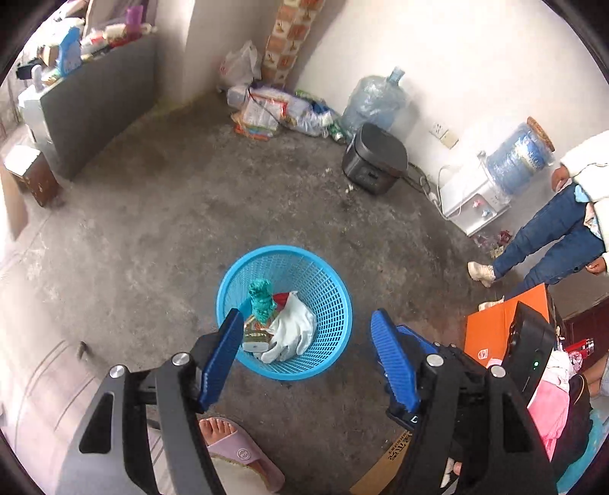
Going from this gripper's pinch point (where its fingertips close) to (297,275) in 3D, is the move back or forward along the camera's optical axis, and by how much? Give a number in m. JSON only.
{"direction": "forward", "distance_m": 0.389}

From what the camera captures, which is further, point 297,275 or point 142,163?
point 142,163

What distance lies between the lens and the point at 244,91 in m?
0.846

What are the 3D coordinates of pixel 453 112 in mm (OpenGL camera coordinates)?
(776, 747, -862)

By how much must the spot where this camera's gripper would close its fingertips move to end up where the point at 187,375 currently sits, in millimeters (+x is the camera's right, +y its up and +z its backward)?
(-41, -8, 63)

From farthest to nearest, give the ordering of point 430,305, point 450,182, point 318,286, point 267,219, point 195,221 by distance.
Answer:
1. point 450,182
2. point 430,305
3. point 267,219
4. point 195,221
5. point 318,286

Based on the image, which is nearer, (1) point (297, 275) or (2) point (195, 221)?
(1) point (297, 275)

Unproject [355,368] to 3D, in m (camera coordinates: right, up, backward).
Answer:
(0.146, -0.321, -0.606)

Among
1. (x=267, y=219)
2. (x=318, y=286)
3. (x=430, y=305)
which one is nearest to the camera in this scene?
(x=318, y=286)

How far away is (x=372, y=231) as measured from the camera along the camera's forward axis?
0.857 meters

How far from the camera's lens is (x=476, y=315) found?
2.711ft

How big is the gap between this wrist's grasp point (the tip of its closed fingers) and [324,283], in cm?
36.2

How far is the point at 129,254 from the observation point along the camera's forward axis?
1.688 feet

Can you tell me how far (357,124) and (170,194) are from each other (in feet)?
2.856

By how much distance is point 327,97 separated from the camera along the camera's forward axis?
1119 millimetres

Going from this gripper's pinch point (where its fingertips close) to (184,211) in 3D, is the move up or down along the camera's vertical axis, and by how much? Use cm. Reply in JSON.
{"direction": "up", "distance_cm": 16.7}

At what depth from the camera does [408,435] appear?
0.535 metres

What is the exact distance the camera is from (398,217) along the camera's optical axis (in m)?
0.955

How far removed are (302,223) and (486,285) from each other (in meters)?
1.067

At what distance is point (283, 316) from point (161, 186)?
0.562 meters

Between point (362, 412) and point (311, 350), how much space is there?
0.980 feet

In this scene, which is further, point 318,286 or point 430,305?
point 430,305

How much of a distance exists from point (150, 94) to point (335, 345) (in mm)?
1201

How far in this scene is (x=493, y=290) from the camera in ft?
3.489

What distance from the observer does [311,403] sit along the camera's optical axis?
52.3 centimetres

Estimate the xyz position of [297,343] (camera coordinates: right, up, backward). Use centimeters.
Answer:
(-1.6, -19.7, -50.4)

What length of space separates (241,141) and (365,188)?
540 millimetres
